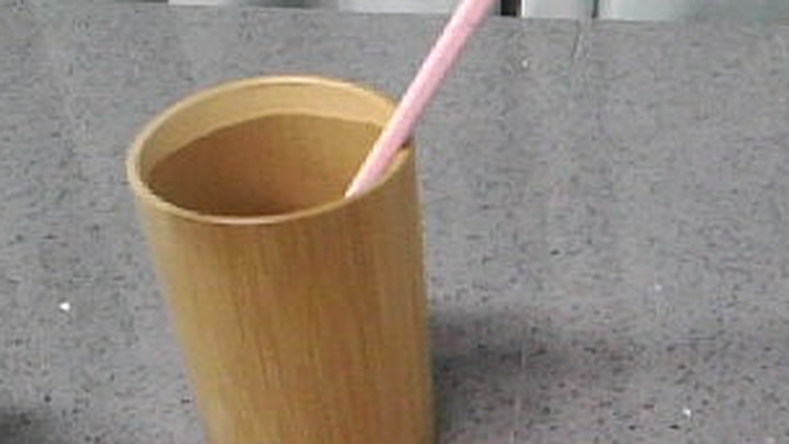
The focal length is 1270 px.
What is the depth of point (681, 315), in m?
0.51
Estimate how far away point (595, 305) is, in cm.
51.7
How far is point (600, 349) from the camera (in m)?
0.50
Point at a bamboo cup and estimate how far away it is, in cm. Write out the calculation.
Pixel: (289, 279)
Endpoints: (178, 335), (422, 263)
Size in pixels = sqrt((422 - 178)^2 + (335 - 263)^2) = 254 px
Physical size ≈ 7.6 cm
Distance from the camera = focal length * physical size / size in pixels = 1270 * 7.6 / 254 = 38.0 cm
